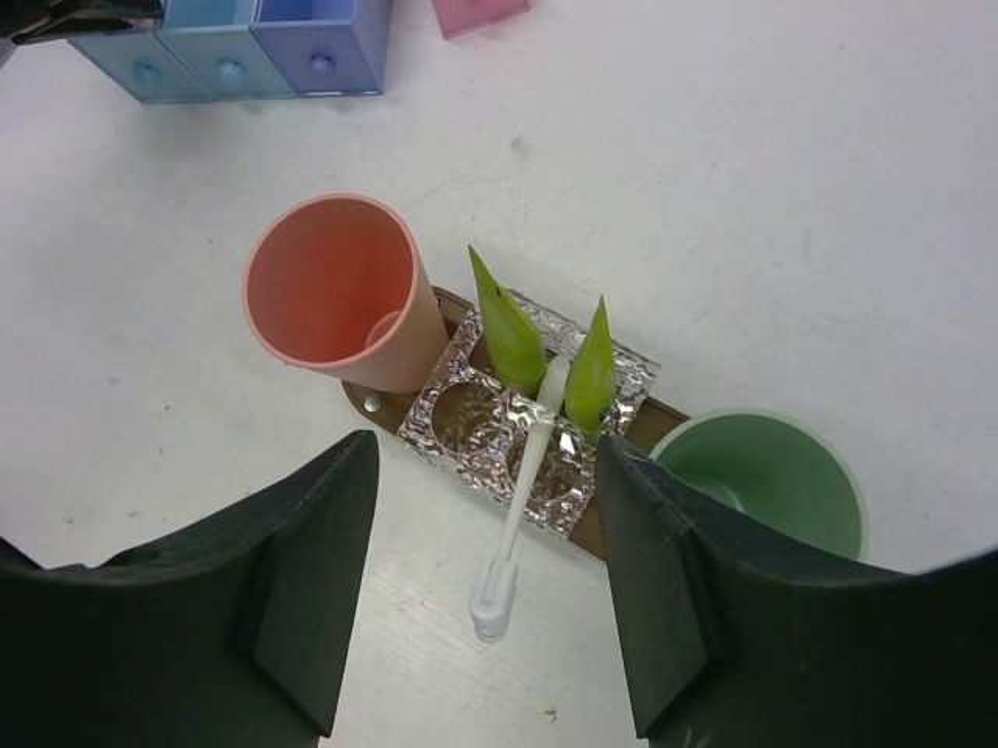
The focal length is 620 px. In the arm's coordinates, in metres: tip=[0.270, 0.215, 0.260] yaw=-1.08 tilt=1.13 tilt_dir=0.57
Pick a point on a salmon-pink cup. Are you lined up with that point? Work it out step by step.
Salmon-pink cup: pixel (337, 292)
Going straight down, the gripper lands at: (538, 492)
Error right in the picture ≈ -0.119 m
Error up in the picture ≈ 0.118 m
Picture right, in the arm's axes = (cos(yaw), sin(yaw)) = (cos(-1.08), sin(-1.08)) = (0.471, -0.882)
Picture up, in the arm's axes = (-sin(yaw), cos(yaw)) = (0.882, 0.471)
Move = error right · picture right + error up · picture up = -0.119 · (0.471, -0.882) + 0.118 · (0.882, 0.471) = (0.048, 0.161) m
Target = tip + move = (0.270, 0.215) + (0.048, 0.161) = (0.318, 0.376) m
Length of the move = √(0.048² + 0.161²) = 0.168 m
Lined up (within 0.02 m)? 0.168 ≥ 0.02, so no
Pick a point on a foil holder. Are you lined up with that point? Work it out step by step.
Foil holder: pixel (470, 424)
Going straight down, the gripper lands at: (538, 492)
Error right in the picture ≈ -0.034 m
Error up in the picture ≈ 0.034 m
Picture right, in the arm's axes = (cos(yaw), sin(yaw)) = (cos(-1.08), sin(-1.08)) = (0.471, -0.882)
Picture up, in the arm's axes = (-sin(yaw), cos(yaw)) = (0.882, 0.471)
Move = error right · picture right + error up · picture up = -0.034 · (0.471, -0.882) + 0.034 · (0.882, 0.471) = (0.014, 0.046) m
Target = tip + move = (0.270, 0.215) + (0.014, 0.046) = (0.284, 0.261) m
Length of the move = √(0.014² + 0.046²) = 0.048 m
Lined up (within 0.02 m)? 0.048 ≥ 0.02, so no
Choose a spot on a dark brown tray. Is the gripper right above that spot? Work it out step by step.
Dark brown tray: pixel (657, 419)
Going straight down, the gripper lands at: (538, 492)
Error right in the picture ≈ 0.067 m
Error up in the picture ≈ 0.048 m
Picture right, in the arm's axes = (cos(yaw), sin(yaw)) = (cos(-1.08), sin(-1.08)) = (0.471, -0.882)
Picture up, in the arm's axes = (-sin(yaw), cos(yaw)) = (0.882, 0.471)
Move = error right · picture right + error up · picture up = 0.067 · (0.471, -0.882) + 0.048 · (0.882, 0.471) = (0.074, -0.036) m
Target = tip + move = (0.270, 0.215) + (0.074, -0.036) = (0.344, 0.179) m
Length of the move = √(0.074² + (-0.036)²) = 0.082 m
Lined up (within 0.02 m)? 0.082 ≥ 0.02, so no
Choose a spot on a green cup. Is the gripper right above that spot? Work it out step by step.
Green cup: pixel (753, 460)
Going straight down, the gripper lands at: (538, 492)
Error right in the picture ≈ 0.105 m
Error up in the picture ≈ 0.016 m
Picture right, in the arm's axes = (cos(yaw), sin(yaw)) = (cos(-1.08), sin(-1.08)) = (0.471, -0.882)
Picture up, in the arm's axes = (-sin(yaw), cos(yaw)) = (0.882, 0.471)
Move = error right · picture right + error up · picture up = 0.105 · (0.471, -0.882) + 0.016 · (0.882, 0.471) = (0.064, -0.085) m
Target = tip + move = (0.270, 0.215) + (0.064, -0.085) = (0.334, 0.130) m
Length of the move = √(0.064² + (-0.085)²) = 0.106 m
Lined up (within 0.02 m)? 0.106 ≥ 0.02, so no
